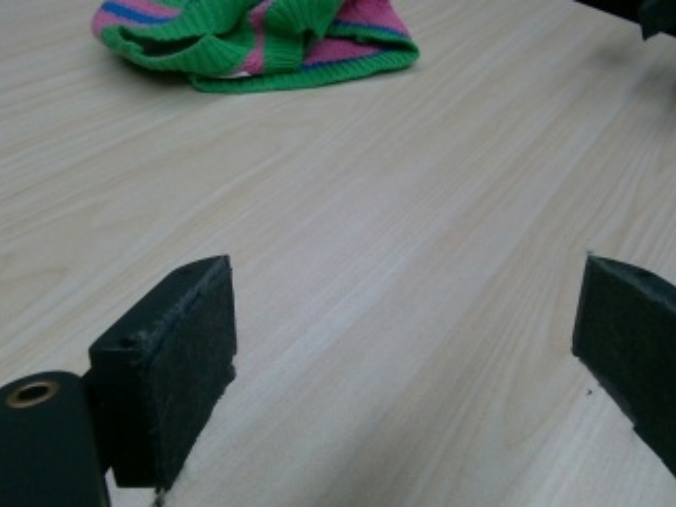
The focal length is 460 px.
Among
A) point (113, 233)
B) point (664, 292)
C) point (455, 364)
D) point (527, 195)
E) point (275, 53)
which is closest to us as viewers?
point (664, 292)

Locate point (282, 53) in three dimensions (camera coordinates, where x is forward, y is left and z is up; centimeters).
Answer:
(27.5, 3.3, 11.9)

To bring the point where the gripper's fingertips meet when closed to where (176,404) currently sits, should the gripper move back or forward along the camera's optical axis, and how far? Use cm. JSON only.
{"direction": "back", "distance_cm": 3.8}

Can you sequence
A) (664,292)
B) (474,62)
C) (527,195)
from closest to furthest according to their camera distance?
1. (664,292)
2. (527,195)
3. (474,62)

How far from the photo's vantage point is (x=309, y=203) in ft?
0.71

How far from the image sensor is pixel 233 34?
0.28 m

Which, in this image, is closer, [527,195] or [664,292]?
[664,292]

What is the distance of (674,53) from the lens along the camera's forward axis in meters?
0.35

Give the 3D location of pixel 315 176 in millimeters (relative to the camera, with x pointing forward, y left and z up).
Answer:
(230, 11, 38)

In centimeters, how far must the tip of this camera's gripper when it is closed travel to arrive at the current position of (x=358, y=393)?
6.3

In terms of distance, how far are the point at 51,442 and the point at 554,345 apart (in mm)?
169

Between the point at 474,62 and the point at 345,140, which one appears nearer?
the point at 345,140

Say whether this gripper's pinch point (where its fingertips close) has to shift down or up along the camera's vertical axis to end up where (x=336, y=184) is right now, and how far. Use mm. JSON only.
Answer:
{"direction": "up", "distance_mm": 41}

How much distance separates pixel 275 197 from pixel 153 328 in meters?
0.15

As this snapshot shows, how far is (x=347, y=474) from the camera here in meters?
0.14

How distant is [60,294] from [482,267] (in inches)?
6.69

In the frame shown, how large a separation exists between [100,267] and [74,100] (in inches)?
4.85

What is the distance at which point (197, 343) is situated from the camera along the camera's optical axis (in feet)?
0.27

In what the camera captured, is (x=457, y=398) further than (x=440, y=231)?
No

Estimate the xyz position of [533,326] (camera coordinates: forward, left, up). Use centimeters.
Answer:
(18.0, -7.9, -2.9)

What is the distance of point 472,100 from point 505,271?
0.445 ft

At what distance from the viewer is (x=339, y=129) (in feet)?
0.84

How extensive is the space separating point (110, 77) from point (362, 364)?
0.23 meters

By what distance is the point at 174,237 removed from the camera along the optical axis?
0.656 ft

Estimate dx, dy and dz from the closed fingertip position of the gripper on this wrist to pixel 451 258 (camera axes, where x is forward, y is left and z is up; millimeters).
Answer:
(88, -34, 5)

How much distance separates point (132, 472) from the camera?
0.232 ft

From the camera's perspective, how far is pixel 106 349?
0.216ft
